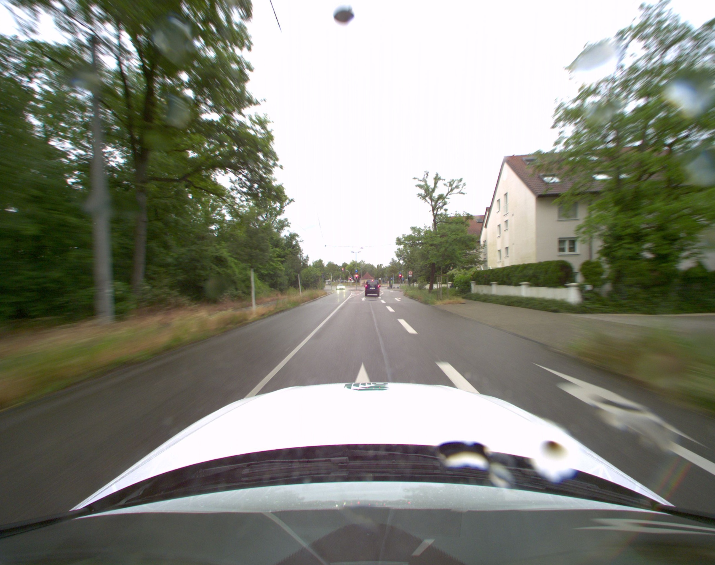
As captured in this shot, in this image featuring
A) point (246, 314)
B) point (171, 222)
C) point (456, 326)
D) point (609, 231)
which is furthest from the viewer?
point (171, 222)

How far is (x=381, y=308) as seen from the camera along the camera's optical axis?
15.1 m

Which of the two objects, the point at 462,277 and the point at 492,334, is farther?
the point at 462,277

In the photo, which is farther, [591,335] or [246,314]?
[246,314]

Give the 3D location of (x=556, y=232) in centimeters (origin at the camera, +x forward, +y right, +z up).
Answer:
(2062, 1498, 371)

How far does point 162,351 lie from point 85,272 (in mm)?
8793

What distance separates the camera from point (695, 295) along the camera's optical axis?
12027 mm

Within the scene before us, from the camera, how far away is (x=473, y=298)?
21295mm

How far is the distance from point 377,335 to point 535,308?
1075 centimetres

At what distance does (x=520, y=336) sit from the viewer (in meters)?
7.65

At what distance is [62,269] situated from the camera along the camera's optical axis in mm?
10585

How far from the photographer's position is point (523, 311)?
41.5ft

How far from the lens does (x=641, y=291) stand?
12.0 metres

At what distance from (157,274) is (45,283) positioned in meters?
6.39

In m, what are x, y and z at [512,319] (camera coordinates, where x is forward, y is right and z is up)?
(10.59, 5.92, -1.50)

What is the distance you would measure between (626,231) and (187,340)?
703 inches

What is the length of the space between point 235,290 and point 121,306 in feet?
34.8

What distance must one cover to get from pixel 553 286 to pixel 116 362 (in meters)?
17.2

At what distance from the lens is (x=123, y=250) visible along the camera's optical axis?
14.5 meters

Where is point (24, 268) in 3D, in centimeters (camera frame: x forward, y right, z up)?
(989, -1248, 45)

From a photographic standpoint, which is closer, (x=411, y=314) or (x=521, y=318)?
(x=521, y=318)

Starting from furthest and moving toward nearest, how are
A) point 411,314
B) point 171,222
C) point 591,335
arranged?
point 171,222, point 411,314, point 591,335

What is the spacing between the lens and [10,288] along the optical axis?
31.9ft
